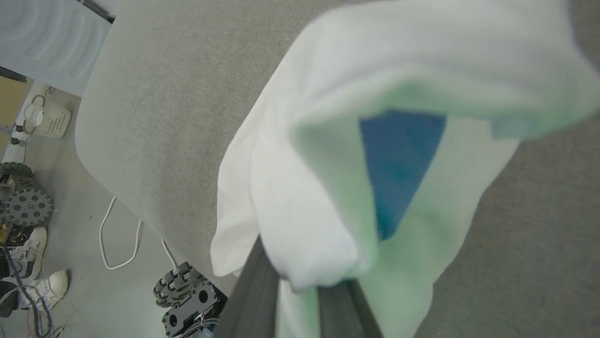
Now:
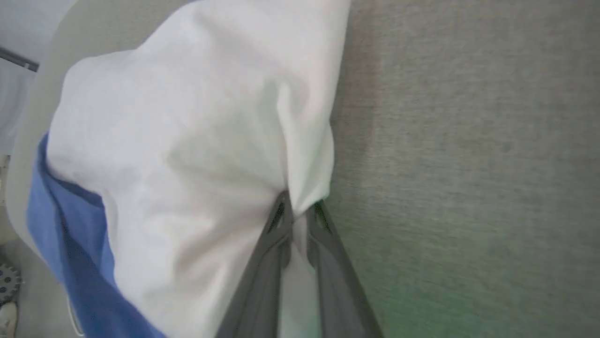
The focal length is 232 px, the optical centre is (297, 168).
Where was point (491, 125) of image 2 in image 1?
out of view
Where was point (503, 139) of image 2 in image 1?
out of view
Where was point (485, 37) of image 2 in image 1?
out of view
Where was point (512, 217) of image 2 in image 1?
out of view
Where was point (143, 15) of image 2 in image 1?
out of view
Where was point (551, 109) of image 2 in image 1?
out of view
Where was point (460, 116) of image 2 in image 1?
out of view
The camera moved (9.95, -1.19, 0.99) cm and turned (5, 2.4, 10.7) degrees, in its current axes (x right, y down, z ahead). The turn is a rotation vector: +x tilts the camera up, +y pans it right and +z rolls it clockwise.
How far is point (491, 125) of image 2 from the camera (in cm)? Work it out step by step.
Match in image 1: out of view, so can't triangulate
Depth by eye ≈ 9.1 cm
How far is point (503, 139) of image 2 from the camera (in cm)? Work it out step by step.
Match in image 1: out of view, so can't triangulate
Depth by eye ≈ 8.9 cm
